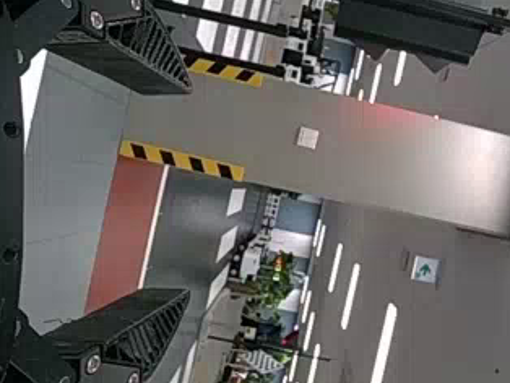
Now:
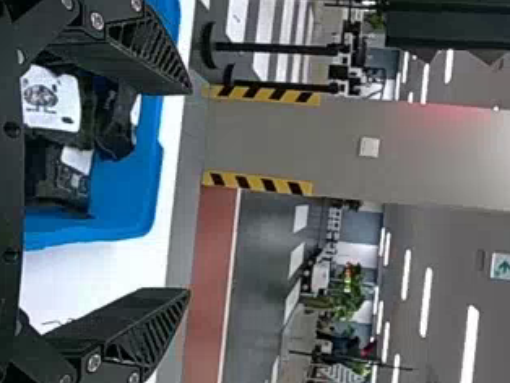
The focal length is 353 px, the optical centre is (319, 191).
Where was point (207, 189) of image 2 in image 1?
[125, 160]
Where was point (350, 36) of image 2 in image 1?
[308, 22]
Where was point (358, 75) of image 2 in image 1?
[312, 64]
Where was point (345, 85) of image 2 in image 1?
[297, 71]
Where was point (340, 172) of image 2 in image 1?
[274, 160]
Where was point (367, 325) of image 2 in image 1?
[294, 313]
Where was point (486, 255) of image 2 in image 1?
[410, 257]
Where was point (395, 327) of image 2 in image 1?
[319, 317]
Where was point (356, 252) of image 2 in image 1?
[290, 240]
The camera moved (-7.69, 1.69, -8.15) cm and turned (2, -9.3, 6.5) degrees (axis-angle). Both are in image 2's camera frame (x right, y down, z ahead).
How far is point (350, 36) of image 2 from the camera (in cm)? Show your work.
Match in image 1: (308, 22)
Lens distortion: small
Without the rotation = (308, 22) rotated by (-2, 9.3, -6.5) degrees = (347, 35)
Disparity in x = 347 − 350 = -3 px, too small to triangulate
Estimated depth ≈ 765.9 cm
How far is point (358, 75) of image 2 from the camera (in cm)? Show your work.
Match in image 1: (312, 64)
Lens distortion: small
Without the rotation = (312, 64) rotated by (-2, 9.3, -6.5) degrees = (356, 75)
Disparity in x = 356 − 358 = -2 px, too small to triangulate
Estimated depth ≈ 830.1 cm
